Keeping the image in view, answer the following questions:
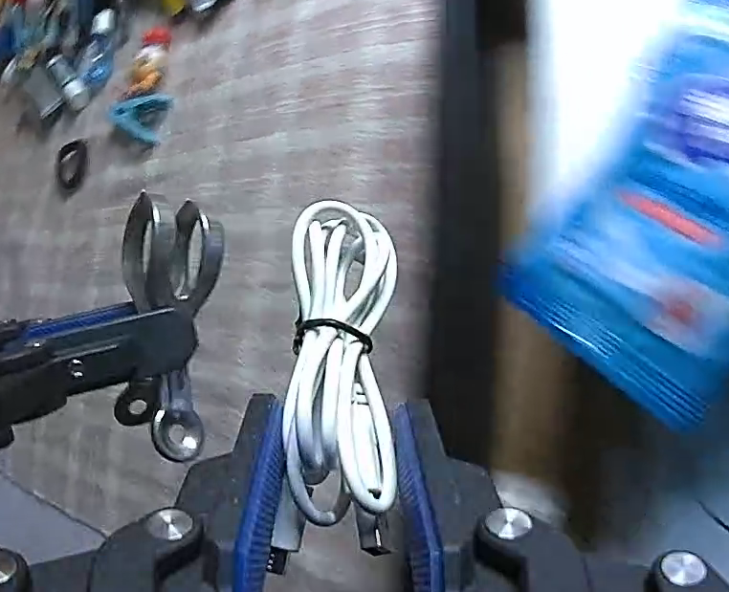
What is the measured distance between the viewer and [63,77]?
400 millimetres

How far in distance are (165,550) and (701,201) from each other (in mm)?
154

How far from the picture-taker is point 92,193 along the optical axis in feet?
1.219

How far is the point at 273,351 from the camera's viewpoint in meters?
0.277

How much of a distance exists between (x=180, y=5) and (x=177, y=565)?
366mm

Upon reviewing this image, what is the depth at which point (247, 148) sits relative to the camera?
305mm

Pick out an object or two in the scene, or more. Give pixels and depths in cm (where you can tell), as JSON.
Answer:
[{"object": "black box", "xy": [462, 120], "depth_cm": 19.5}, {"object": "coiled white cable", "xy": [342, 312]}, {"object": "blue packet", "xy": [687, 197], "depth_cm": 14.8}]

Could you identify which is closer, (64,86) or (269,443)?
(269,443)

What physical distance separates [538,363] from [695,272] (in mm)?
81

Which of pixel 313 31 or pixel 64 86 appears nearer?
pixel 313 31

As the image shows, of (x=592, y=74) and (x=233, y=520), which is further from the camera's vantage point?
(x=592, y=74)

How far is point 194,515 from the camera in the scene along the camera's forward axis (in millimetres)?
83

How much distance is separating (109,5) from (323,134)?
24.6 cm

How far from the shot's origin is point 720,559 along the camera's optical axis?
0.160 m

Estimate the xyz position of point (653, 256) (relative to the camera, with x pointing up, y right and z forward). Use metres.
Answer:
(0.010, 0.081, 0.151)

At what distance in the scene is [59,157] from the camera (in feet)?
1.316

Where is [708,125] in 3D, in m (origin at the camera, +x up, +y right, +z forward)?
(0.048, 0.101, 0.147)

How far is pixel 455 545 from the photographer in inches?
3.11
